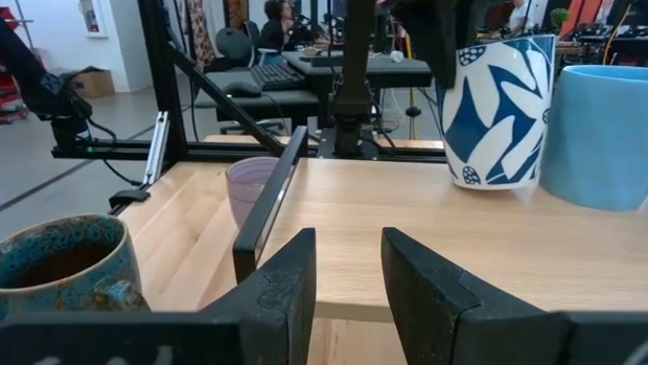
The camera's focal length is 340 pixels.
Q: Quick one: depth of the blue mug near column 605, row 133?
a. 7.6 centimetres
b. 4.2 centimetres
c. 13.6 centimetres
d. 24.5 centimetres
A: d
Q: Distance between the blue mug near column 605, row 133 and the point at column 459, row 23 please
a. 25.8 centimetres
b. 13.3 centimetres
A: b
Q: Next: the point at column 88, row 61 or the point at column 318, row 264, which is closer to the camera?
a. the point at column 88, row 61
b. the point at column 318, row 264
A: b
